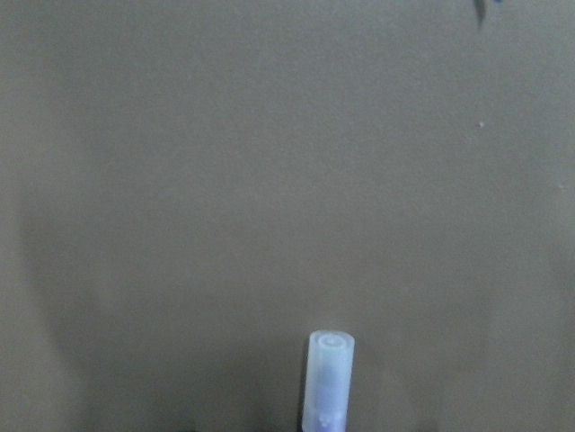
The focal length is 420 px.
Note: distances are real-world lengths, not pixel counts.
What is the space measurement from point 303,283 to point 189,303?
0.041 m

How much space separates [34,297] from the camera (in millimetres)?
146

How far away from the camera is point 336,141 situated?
138 millimetres

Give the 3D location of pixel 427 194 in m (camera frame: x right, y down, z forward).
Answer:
(0.047, -0.007, 0.142)

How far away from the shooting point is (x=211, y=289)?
0.146 meters

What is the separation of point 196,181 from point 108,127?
0.109 ft

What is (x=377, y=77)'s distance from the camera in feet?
0.442

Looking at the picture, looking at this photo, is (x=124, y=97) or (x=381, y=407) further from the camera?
(x=381, y=407)

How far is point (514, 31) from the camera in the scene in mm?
133

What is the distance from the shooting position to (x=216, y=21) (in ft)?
0.430

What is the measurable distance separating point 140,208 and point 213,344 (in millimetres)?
55

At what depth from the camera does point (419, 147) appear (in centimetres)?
13.9

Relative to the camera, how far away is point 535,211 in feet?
0.470

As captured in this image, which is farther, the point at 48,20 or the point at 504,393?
the point at 504,393

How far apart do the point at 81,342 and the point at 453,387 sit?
0.137 m

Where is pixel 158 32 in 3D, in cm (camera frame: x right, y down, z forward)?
(-4.1, -5.8, 13.2)

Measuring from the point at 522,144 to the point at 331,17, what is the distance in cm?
7.6

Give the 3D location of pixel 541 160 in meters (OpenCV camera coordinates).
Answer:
(0.085, -0.018, 0.140)

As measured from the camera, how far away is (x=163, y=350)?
0.493ft

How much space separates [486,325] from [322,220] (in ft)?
0.234
